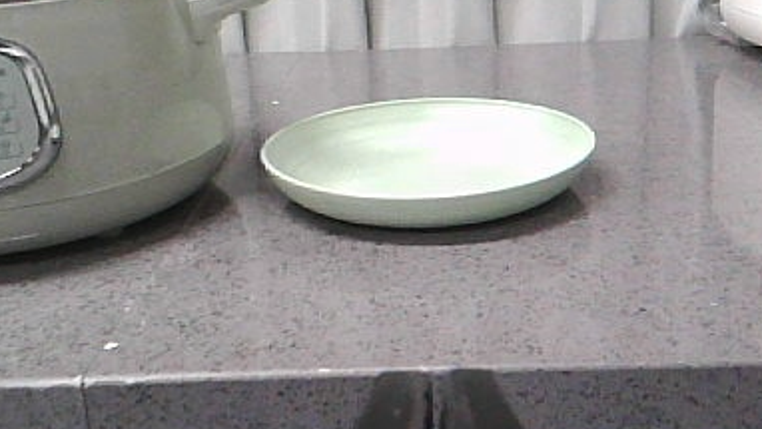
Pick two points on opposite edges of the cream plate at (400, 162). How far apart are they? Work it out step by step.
Physical size ≈ 18.3 cm
Edge pixels: (262, 162), (585, 162)
Size in pixels = 585 - 262 = 323 px
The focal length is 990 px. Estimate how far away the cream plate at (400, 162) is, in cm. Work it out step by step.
Distance from the camera = focal length × physical size / size in pixels = 990 × 18.3 / 323 = 56.1 cm
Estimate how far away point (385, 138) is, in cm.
64.3
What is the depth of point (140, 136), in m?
0.499
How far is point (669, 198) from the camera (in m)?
0.561
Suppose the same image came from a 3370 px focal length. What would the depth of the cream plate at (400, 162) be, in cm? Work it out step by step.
Distance from the camera = focal length × physical size / size in pixels = 3370 × 18.3 / 323 = 190.9 cm
